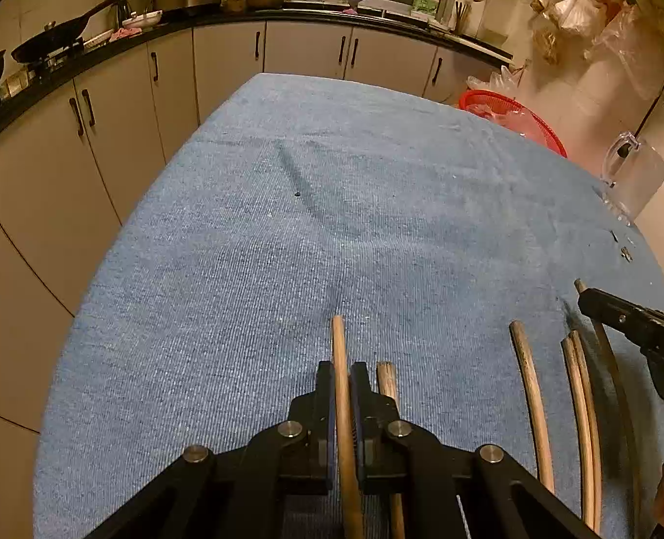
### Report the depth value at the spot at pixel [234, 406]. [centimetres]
around 10.9 centimetres

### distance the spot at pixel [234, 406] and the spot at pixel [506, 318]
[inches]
around 6.1 inches

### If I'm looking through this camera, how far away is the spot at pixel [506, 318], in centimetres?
around 15.7 centimetres

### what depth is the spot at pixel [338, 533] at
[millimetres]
around 81 millimetres

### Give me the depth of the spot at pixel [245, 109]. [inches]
around 10.9 inches

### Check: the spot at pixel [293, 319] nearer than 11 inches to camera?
yes

